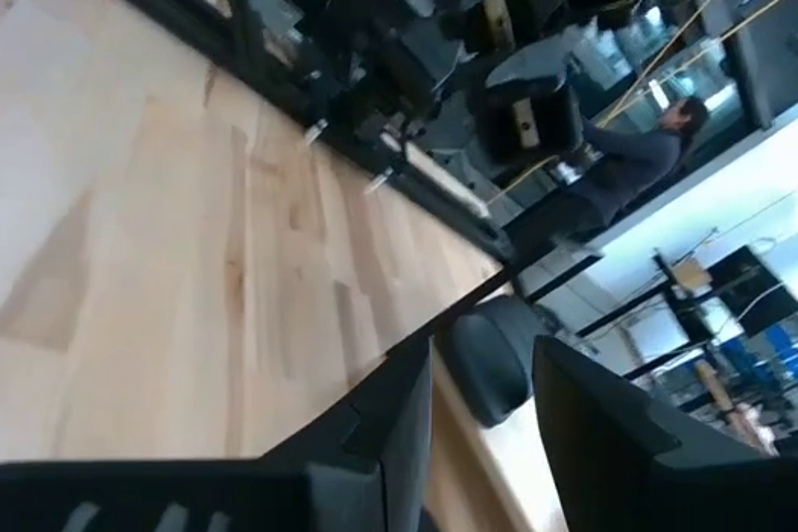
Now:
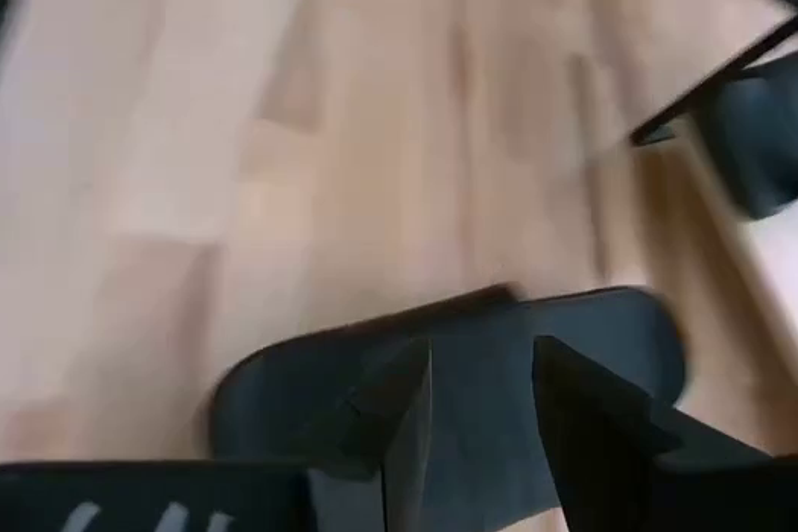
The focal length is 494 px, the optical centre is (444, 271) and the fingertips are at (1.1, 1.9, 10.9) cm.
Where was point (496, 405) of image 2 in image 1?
out of view
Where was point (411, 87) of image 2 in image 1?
[182, 303]
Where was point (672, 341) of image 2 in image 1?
out of view
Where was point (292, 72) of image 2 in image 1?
[44, 279]
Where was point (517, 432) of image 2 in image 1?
out of view
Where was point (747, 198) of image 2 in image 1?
[480, 409]
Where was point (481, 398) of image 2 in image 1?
out of view
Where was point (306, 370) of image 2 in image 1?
out of view
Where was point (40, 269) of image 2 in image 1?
out of view
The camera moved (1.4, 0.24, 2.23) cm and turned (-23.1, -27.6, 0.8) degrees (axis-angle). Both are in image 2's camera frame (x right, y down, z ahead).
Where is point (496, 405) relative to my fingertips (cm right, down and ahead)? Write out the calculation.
In image 1: out of view, so can't triangulate
Depth by eye ≈ 20.5 cm
Right of the camera = (x - centre x) · depth / focal length = (496 - 444) · 20.5 / 494 = 2.2 cm
Down from the camera = (y - centre y) · depth / focal length = (405 - 271) · 20.5 / 494 = 5.6 cm
Offset = (right, down, depth) - fingertips = (2.2, 5.6, 20.5) - (1.1, 1.9, 10.9) = (1.1, 3.7, 9.6) cm
If I closed now, would that point be between the fingertips? no
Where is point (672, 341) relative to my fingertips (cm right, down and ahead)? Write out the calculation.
In image 1: out of view, so can't triangulate
Depth by eye ≈ 28.4 cm
Right of the camera = (x - centre x) · depth / focal length = (672 - 444) · 28.4 / 494 = 13.1 cm
Down from the camera = (y - centre y) · depth / focal length = (341 - 271) · 28.4 / 494 = 4.0 cm
Offset = (right, down, depth) - fingertips = (13.1, 4.0, 28.4) - (1.1, 1.9, 10.9) = (12.0, 2.1, 17.5) cm
If I closed now, would that point be between the fingertips? no
